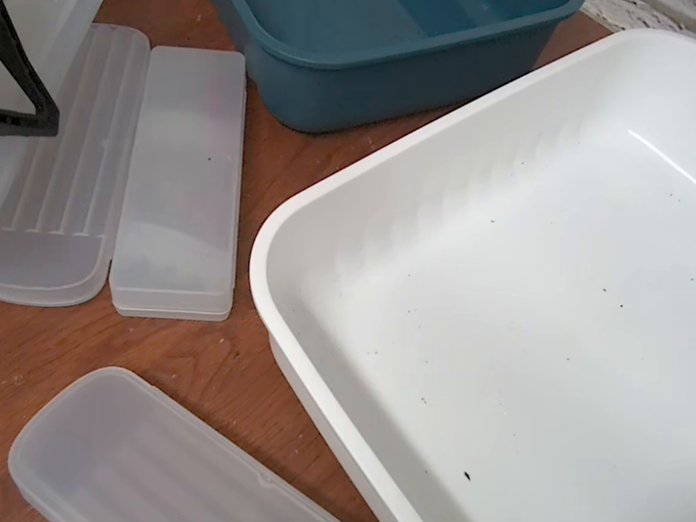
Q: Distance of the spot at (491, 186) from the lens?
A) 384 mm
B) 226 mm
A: A) 384 mm
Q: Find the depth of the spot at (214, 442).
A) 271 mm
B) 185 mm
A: A) 271 mm
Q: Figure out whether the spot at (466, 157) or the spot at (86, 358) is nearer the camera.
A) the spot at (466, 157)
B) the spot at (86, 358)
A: B) the spot at (86, 358)
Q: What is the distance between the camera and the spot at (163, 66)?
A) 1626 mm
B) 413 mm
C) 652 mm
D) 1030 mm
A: B) 413 mm
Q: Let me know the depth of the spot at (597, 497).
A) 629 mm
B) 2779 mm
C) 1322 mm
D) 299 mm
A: D) 299 mm
